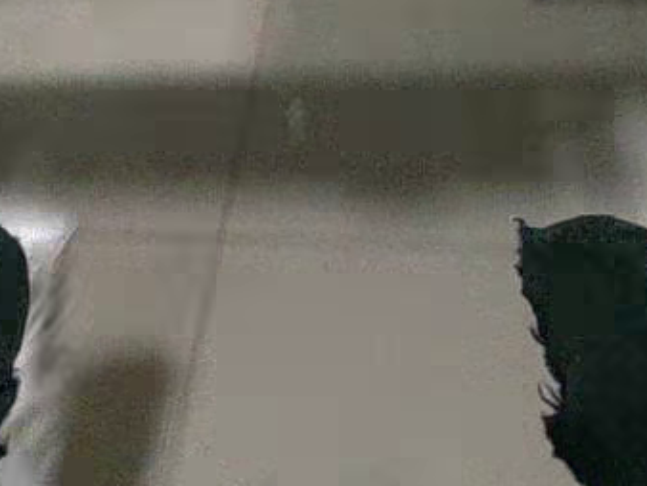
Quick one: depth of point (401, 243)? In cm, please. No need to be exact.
94
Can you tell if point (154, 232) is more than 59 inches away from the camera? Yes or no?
No.
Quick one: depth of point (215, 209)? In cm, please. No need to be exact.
99
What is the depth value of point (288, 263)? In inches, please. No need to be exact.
37
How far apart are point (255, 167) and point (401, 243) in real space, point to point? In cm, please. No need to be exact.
23
